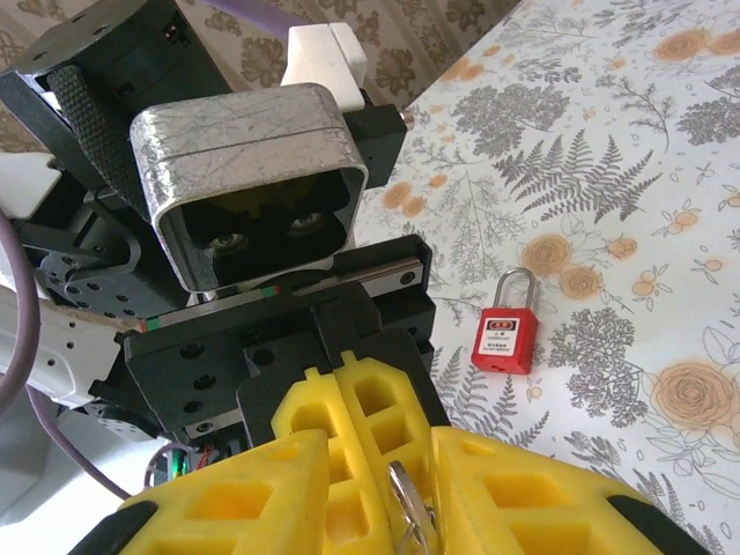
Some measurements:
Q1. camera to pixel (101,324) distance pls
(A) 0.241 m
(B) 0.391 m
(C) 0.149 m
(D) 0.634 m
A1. B

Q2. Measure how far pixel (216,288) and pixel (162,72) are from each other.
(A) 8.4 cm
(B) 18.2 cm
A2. A

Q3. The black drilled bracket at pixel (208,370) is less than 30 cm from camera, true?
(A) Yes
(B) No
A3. A

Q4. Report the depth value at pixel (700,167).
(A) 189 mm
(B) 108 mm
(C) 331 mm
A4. C

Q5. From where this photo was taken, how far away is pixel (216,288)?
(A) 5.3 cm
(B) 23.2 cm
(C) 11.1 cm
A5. C

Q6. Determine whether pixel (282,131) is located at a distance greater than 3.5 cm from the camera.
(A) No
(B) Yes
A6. B

